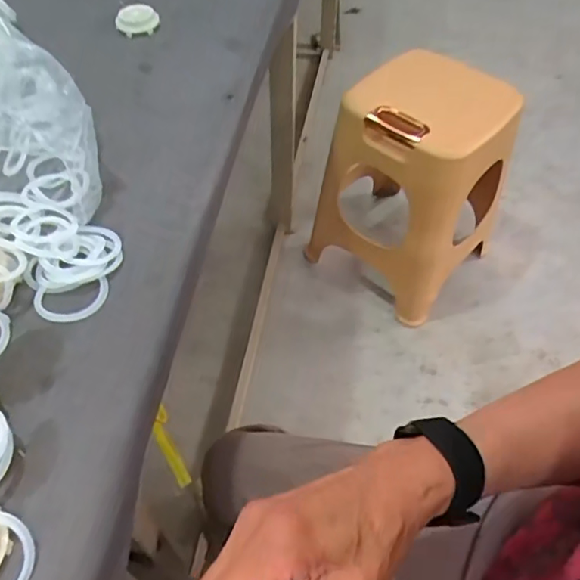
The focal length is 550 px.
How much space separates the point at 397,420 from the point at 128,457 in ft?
2.924

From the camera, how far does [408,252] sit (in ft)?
4.080

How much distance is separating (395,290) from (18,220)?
38.40 inches

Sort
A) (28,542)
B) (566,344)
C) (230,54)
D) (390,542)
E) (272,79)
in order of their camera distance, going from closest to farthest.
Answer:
1. (390,542)
2. (28,542)
3. (230,54)
4. (272,79)
5. (566,344)

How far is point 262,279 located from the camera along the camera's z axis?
4.614 ft

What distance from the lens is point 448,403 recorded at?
1193 millimetres

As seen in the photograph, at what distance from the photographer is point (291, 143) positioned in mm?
1314

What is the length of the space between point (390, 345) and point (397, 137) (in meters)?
0.492

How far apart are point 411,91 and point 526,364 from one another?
0.663 metres

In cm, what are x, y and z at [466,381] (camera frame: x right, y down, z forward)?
(38.9, 20.1, 122.4)

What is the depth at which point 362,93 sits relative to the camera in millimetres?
1058

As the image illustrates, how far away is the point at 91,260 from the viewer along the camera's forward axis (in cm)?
47.7

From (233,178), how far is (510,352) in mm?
848

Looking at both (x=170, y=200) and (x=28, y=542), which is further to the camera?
(x=170, y=200)

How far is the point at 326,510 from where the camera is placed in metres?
0.283

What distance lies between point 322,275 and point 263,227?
0.202m

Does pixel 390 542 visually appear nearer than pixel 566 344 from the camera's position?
Yes

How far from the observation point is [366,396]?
1220 mm

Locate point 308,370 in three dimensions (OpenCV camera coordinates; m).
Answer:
(0.043, 0.182, 1.261)

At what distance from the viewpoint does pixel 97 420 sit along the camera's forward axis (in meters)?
0.393

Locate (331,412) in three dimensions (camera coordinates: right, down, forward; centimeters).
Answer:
(9.1, 26.6, 120.9)

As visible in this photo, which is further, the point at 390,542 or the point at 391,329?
the point at 391,329

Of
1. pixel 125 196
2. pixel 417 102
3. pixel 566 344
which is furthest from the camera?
pixel 566 344
